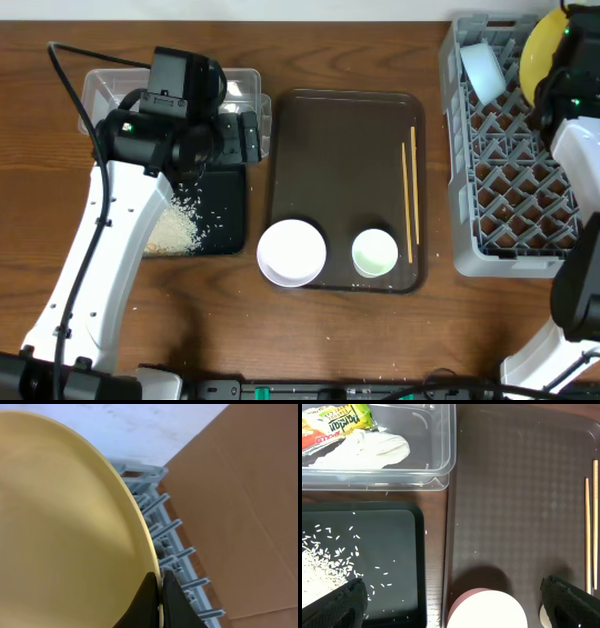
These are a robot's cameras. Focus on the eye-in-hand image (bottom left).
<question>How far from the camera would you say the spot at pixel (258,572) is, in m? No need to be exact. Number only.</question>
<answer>0.40</answer>
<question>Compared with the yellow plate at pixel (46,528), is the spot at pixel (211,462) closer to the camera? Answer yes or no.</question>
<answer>No.</answer>
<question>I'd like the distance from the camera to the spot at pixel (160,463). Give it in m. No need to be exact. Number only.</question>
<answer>0.52</answer>
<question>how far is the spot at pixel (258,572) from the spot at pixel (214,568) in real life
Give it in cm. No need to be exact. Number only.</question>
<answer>10</answer>
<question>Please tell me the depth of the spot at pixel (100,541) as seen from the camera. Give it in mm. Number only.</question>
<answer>102</answer>
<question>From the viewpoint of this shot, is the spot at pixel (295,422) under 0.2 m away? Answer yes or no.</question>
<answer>No.</answer>
